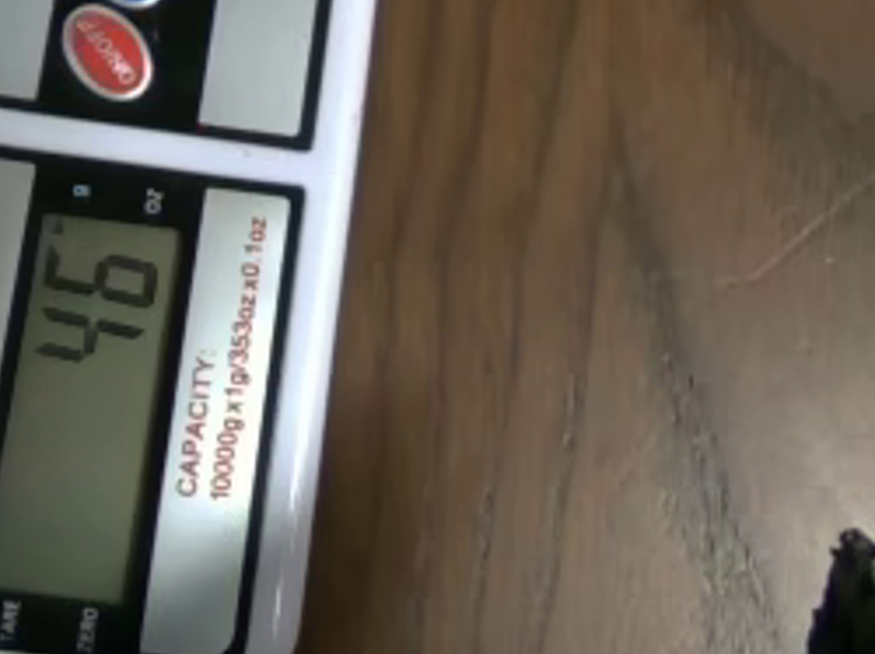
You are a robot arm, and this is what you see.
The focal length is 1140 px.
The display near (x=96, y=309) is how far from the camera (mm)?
about 160 mm

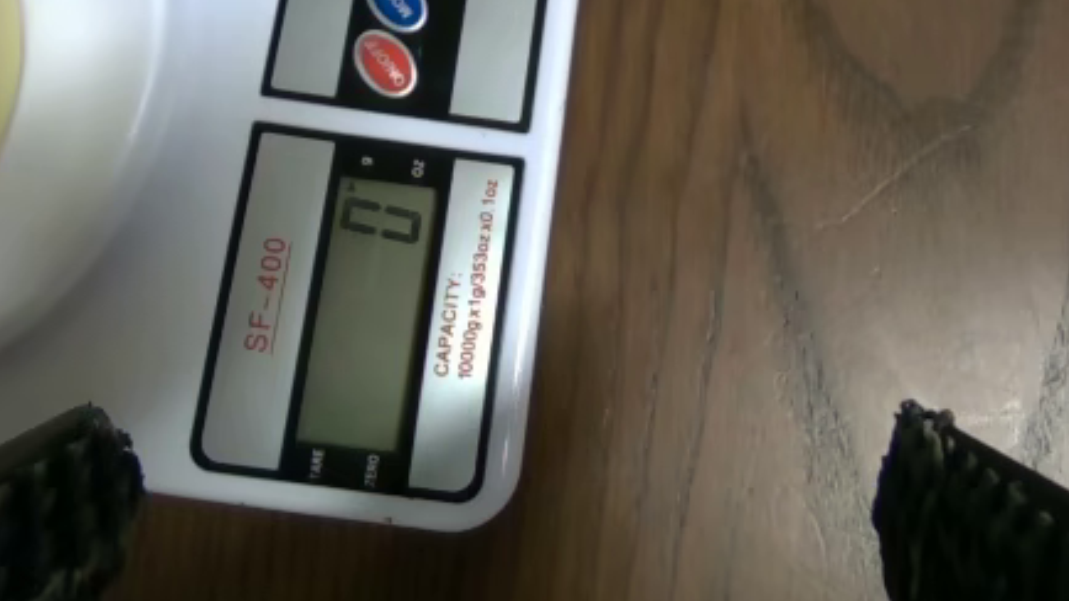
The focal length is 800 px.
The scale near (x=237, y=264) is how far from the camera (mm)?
about 158 mm

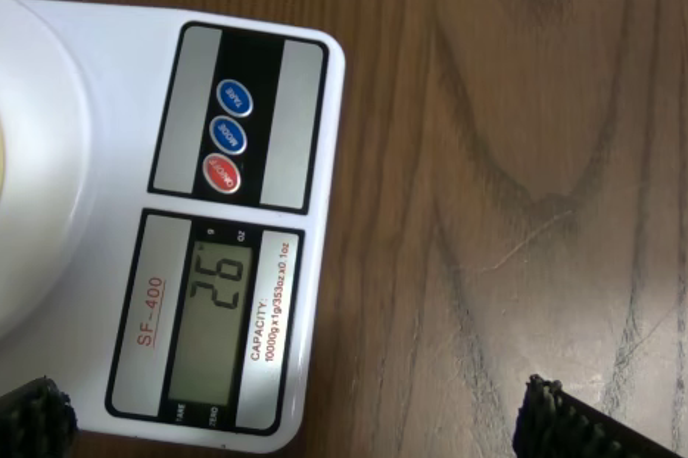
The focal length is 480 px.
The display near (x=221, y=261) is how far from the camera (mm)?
about 161 mm

